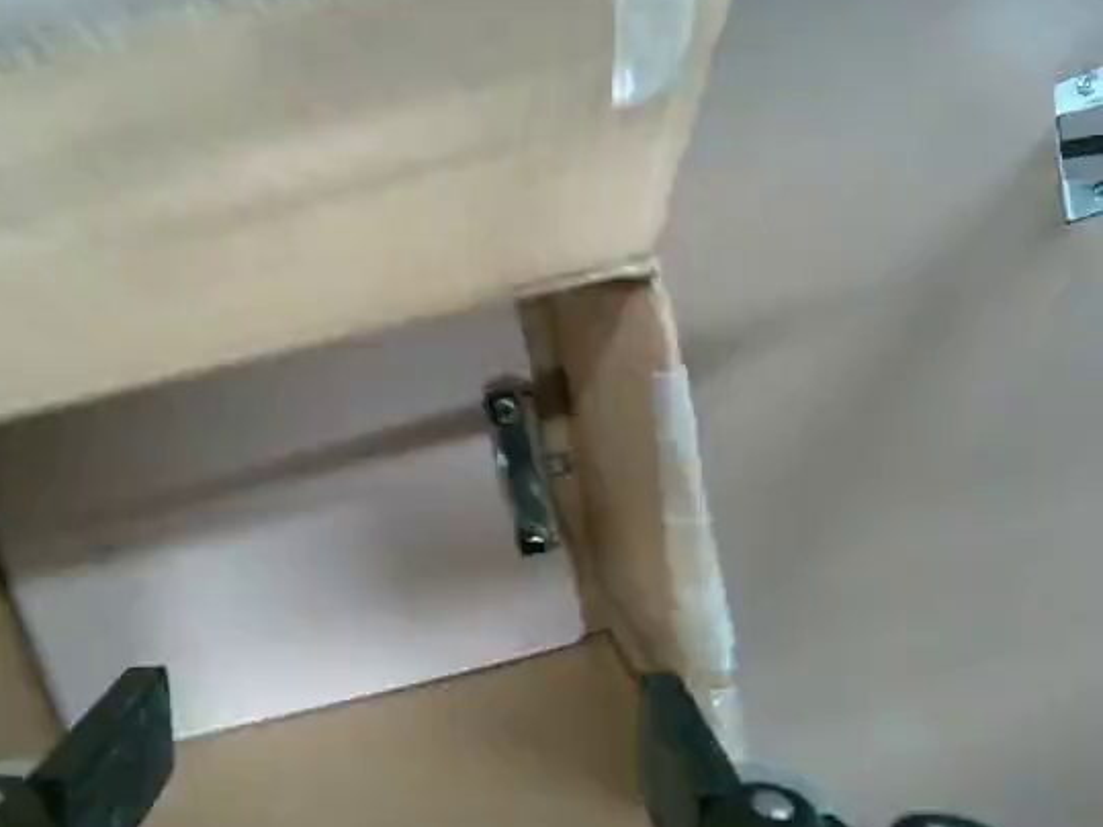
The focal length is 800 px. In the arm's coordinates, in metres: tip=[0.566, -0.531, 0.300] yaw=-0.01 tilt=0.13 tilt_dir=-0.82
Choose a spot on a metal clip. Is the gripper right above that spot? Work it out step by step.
Metal clip: pixel (522, 445)
Where the gripper would land: (399, 400)
Offset right in the image ≈ 0.056 m
Offset up in the image ≈ -0.006 m
Image right, in the arm's axes = (cos(yaw), sin(yaw)) = (cos(-0.01), sin(-0.01)) = (1.000, -0.010)
Image up, in the arm's axes = (-sin(yaw), cos(yaw)) = (0.010, 1.000)
Move = offset right * image right + offset up * image up = 0.056 * (1.000, -0.010) + (-0.006) * (0.010, 1.000) = (0.056, -0.007) m
Goal = tip + move = (0.566, -0.531) + (0.056, -0.007) = (0.622, -0.538) m
Length of the move = sqrt(0.056^2 + (-0.007)^2) = 0.056 m
Lined up (within 0.02 m)? 0.056 >= 0.02, so no
